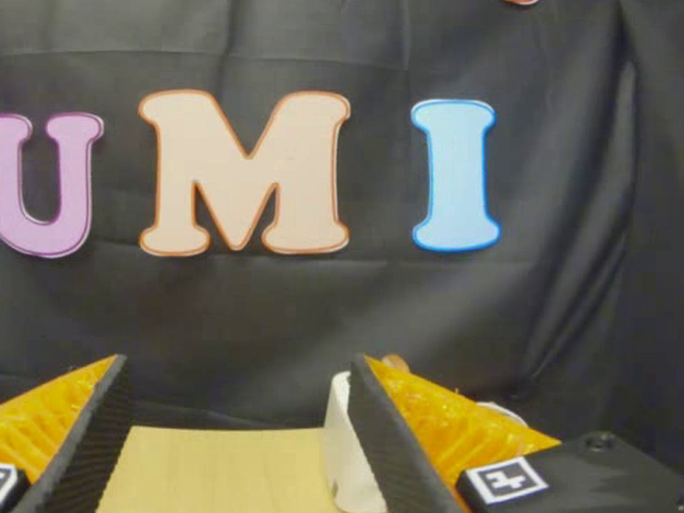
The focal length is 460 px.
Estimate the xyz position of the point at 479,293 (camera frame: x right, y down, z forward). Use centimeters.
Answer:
(26.6, 8.6, 84.4)

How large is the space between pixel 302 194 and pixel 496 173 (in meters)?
0.39

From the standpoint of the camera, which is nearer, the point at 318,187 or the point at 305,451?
the point at 305,451

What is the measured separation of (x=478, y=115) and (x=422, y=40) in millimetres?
212

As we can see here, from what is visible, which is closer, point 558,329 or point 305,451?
point 305,451

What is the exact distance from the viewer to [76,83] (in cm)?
61.9

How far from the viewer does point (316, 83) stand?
0.77 meters

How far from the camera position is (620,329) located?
893 millimetres

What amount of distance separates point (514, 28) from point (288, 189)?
692mm

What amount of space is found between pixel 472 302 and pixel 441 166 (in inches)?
11.68

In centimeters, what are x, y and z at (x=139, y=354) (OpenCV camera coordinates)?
(-36.1, 22.0, 76.2)

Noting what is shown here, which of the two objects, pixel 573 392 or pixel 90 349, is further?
pixel 573 392

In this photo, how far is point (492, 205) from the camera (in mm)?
853

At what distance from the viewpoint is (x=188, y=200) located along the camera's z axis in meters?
0.73

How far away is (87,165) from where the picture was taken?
2.135ft

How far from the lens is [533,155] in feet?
2.85

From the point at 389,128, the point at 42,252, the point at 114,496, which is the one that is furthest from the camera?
the point at 389,128

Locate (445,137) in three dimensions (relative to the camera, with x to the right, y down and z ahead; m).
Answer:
(0.205, -0.248, 0.820)

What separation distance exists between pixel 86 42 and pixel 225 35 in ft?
0.84

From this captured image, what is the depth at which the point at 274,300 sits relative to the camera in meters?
0.81

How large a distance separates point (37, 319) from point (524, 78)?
45.04 inches

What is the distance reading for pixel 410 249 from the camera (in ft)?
2.74

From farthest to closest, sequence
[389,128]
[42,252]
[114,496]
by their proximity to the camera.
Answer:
[389,128] → [42,252] → [114,496]
